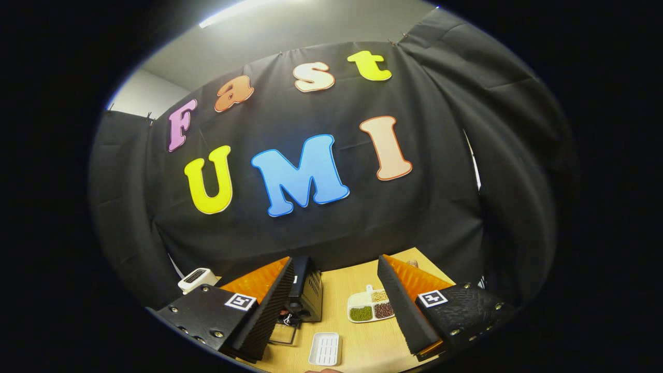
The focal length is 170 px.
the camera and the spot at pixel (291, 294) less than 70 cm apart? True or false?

True.

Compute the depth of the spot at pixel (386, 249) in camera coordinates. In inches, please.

Around 26.5 in.

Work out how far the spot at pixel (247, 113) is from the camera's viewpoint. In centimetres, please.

Around 61.3 cm.

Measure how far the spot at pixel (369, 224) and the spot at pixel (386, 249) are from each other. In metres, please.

Around 0.166 m.

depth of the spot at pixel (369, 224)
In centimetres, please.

Around 66.5 cm.

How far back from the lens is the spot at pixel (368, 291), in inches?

Around 18.1 in.

